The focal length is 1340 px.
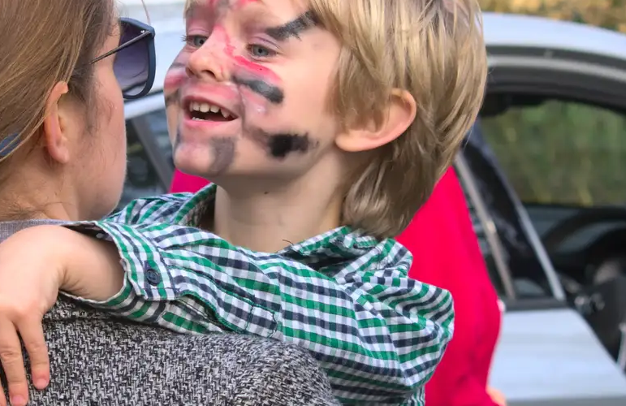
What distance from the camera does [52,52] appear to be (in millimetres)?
1268

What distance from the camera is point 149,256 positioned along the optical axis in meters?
1.30

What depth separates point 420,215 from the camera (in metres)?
1.99

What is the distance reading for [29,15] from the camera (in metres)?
1.25

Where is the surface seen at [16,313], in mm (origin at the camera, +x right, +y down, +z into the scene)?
(-262, 98, 1171)

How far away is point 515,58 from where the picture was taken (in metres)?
3.12

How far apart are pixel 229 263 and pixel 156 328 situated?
0.18 m

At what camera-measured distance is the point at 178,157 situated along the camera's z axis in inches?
66.3

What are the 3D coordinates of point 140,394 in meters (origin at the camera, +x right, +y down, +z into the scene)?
(-0.15, 0.17, 1.16)

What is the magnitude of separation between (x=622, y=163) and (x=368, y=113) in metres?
5.09

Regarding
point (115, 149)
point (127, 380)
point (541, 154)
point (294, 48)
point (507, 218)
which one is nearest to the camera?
point (127, 380)

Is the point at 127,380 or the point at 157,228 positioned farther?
the point at 157,228

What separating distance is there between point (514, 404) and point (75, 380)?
5.51ft

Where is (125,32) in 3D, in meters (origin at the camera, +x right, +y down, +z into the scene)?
(-0.20, -0.19, 1.44)

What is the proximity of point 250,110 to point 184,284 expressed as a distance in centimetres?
45

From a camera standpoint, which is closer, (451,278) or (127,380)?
(127,380)

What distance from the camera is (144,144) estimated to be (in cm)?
252

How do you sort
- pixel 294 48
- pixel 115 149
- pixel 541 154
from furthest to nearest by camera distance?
1. pixel 541 154
2. pixel 294 48
3. pixel 115 149

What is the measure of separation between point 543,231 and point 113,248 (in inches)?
126

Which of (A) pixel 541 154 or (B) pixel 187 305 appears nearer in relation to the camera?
(B) pixel 187 305

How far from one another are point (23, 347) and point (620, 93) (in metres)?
2.31

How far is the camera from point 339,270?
1.63 m

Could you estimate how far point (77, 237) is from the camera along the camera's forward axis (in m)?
1.29
